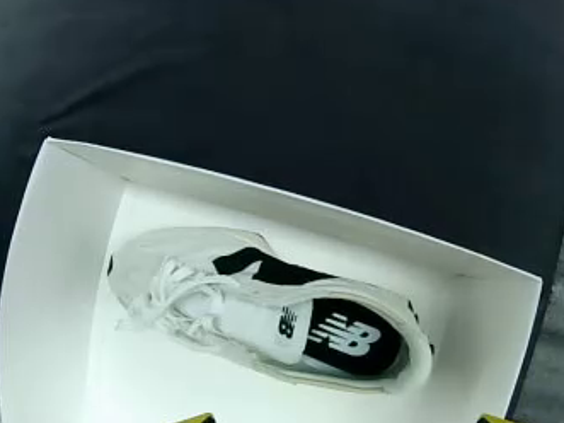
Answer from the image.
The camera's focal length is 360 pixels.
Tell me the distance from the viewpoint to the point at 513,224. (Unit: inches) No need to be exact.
13 in.
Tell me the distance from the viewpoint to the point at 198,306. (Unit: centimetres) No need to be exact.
27 cm.
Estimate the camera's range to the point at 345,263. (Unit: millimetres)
334 mm.
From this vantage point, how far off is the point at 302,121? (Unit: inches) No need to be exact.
14 in.
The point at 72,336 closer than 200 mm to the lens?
Nope.
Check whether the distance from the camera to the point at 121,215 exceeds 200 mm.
Yep.
